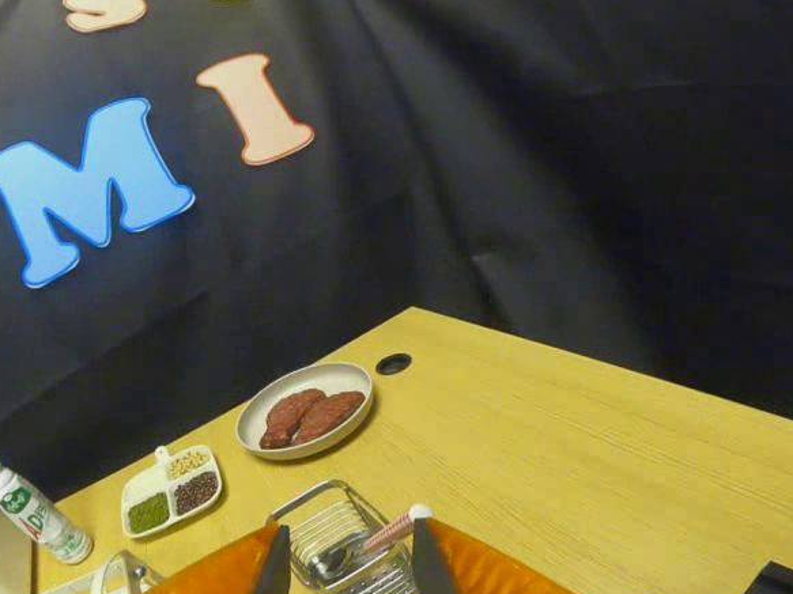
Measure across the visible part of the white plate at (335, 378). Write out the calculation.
Real span ≈ 19.5 cm
Edges: (238, 437), (372, 387)
Span in pixels = √((372 − 238)² + (437 − 387)²) = 143 px
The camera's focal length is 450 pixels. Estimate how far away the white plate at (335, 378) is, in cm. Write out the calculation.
Depth = focal length × real span ÷ span in pixels = 450 × 19.5 ÷ 143 = 61.4 cm
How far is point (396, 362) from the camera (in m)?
0.639
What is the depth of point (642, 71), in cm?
44.2
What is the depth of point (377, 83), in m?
0.851
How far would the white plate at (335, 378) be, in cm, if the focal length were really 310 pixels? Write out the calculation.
Depth = focal length × real span ÷ span in pixels = 310 × 19.5 ÷ 143 = 42.3 cm
